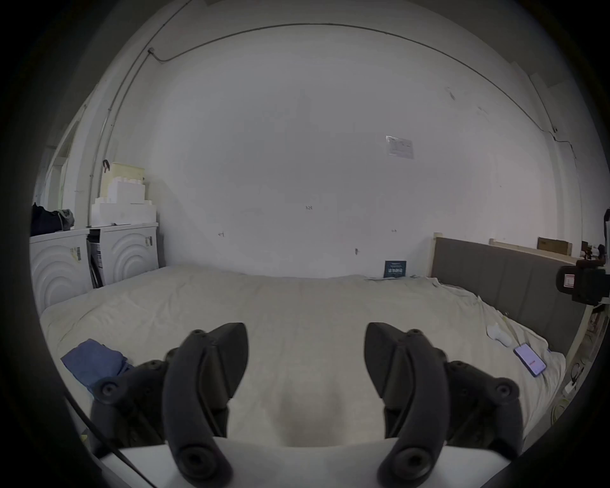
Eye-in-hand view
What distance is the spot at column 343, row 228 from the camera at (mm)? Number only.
1188
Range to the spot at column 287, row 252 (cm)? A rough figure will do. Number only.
122
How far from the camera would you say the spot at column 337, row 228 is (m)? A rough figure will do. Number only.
1.19
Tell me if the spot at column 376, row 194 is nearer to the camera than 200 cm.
yes
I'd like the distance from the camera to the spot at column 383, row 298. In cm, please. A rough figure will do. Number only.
80
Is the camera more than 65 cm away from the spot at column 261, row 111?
yes
